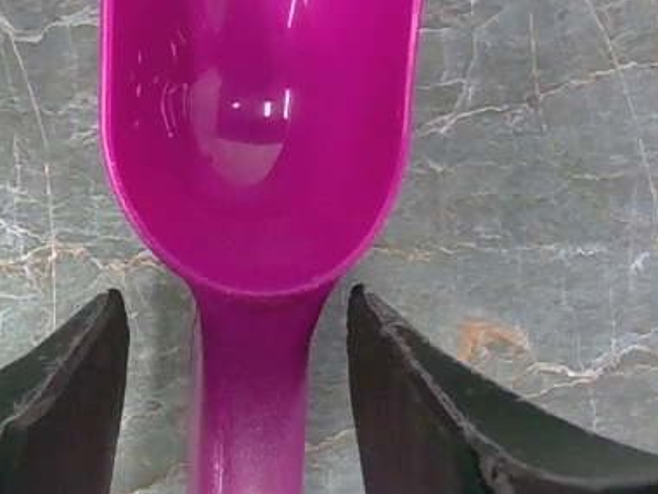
Input: In this picture, how far from the camera is the point at (646, 146)?
Output: Around 199 mm.
Input: Find the real distance, not the image one, between the point at (38, 99) and the point at (466, 429).
Output: Around 124 mm.
Input: Of the two, the point at (492, 160) and the point at (38, 99), which is closest to the camera?
Output: The point at (38, 99).
Input: What is the distance between the camera and the point at (466, 429)?
Output: Around 84 mm.
Input: Is the point at (376, 453) nearer the camera than the point at (77, 125), or is it the reverse?
Output: The point at (376, 453).
Input: The point at (376, 453) is how far from the point at (466, 51)?
Output: Around 110 mm.
Input: please estimate depth for the point at (466, 51)
Output: Around 185 mm.
